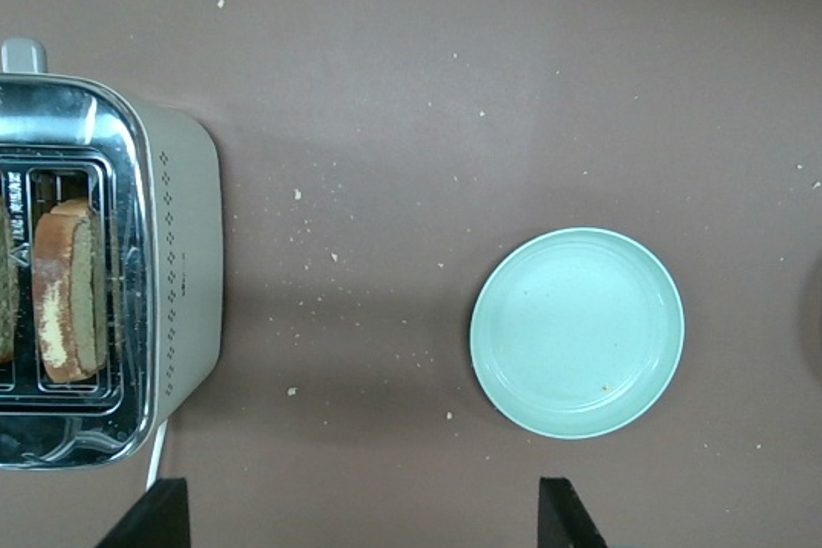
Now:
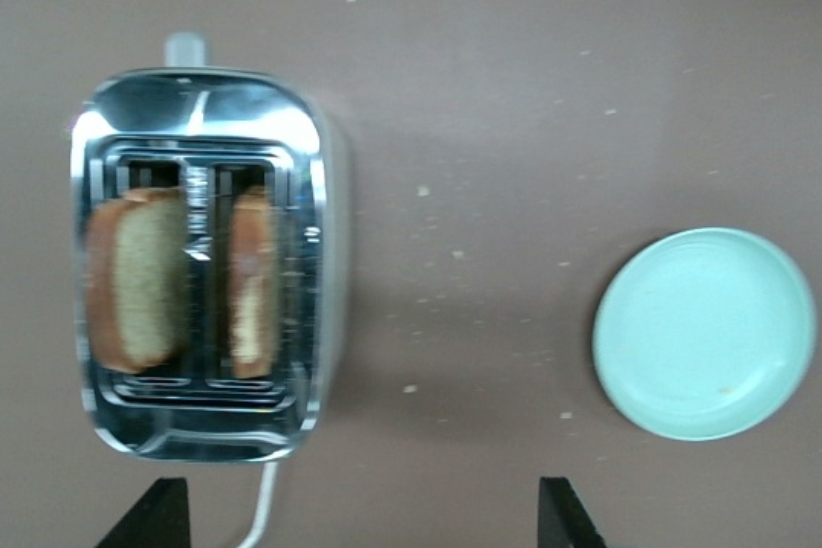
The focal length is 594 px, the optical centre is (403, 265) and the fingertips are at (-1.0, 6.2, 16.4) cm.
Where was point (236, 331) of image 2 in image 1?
[44, 335]
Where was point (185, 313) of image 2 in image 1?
[13, 319]
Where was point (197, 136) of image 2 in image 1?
[13, 142]
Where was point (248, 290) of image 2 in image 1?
[51, 295]
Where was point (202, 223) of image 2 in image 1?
[21, 229]
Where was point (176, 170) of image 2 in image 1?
out of view
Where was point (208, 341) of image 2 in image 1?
[35, 346]
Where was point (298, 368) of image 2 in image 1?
[127, 372]
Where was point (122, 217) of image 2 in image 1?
out of view
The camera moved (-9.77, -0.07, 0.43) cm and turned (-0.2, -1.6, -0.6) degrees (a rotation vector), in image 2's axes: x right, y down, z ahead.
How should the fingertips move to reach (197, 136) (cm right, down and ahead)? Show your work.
In image 1: (13, 142)
Lens distortion: small
With the camera's turn undone = (13, 142) rotated by (0.2, 1.6, 0.6) degrees = (37, 138)
Disparity in x = 37 − 197 = -160 px
Pixels from centre = 37 − 403 = -366 px
Depth = (focal length × move right − pixels from centre × move ahead) ÷ disparity = (594 × (-9.77) − (-366) × 0.43) ÷ (-160) = (-5803.38 − (-157.38)) ÷ (-160) = -5646 ÷ (-160) = 35.3 cm
Right of the camera = (x − centre x) × depth ÷ focal length = (197 − 403) × 35.3 ÷ 594 = -12.2 cm
Down from the camera = (y − centre y) × depth ÷ focal length = (136 − 265) × 35.3 ÷ 594 = -7.7 cm
Offset = (right, down, depth) − fingertips = (-12.2, -7.7, 35.3) − (-1.0, 6.2, 16.4) = (-11.2, -13.9, 18.9) cm
Would the fingertips close on that exact spot? no
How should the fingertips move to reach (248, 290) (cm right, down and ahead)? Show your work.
In image 1: (51, 295)
Lens distortion: small
With the camera's turn undone = (51, 295) rotated by (0.2, 1.6, 0.6) degrees = (73, 289)
Disparity in x = 73 − 248 = -175 px
Pixels from centre = 73 − 403 = -330 px
Depth = (focal length × move right − pixels from centre × move ahead) ÷ disparity = (594 × (-9.77) − (-330) × 0.43) ÷ (-175) = (-5803.38 − (-141.9)) ÷ (-175) = -5661.48 ÷ (-175) = 32.4 cm
Right of the camera = (x − centre x) × depth ÷ focal length = (248 − 403) × 32.4 ÷ 594 = -8.5 cm
Down from the camera = (y − centre y) × depth ÷ focal length = (290 − 265) × 32.4 ÷ 594 = 1.4 cm
Offset = (right, down, depth) − fingertips = (-8.5, 1.4, 32.4) − (-1.0, 6.2, 16.4) = (-7.5, -4.8, 16.0) cm
Would the fingertips close on that exact spot? no
